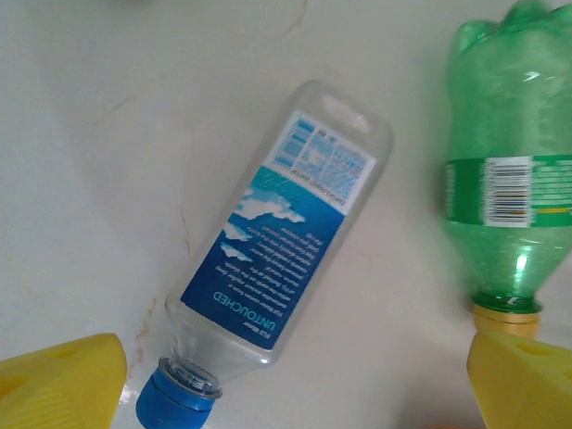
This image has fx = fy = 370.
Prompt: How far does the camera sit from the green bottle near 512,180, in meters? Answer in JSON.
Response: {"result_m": 0.156}

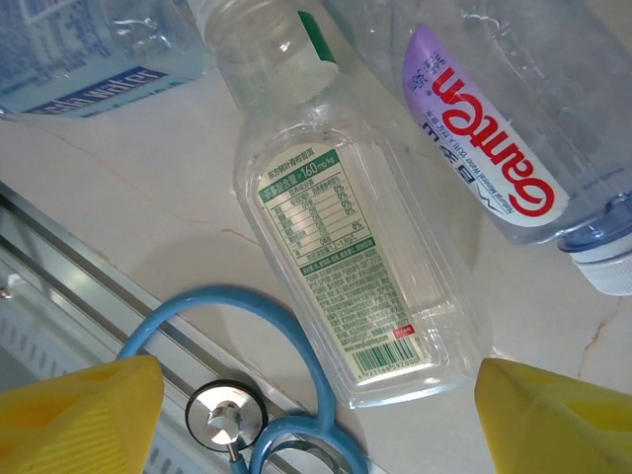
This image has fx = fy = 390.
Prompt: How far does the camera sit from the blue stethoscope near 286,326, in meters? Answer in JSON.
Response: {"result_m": 0.195}

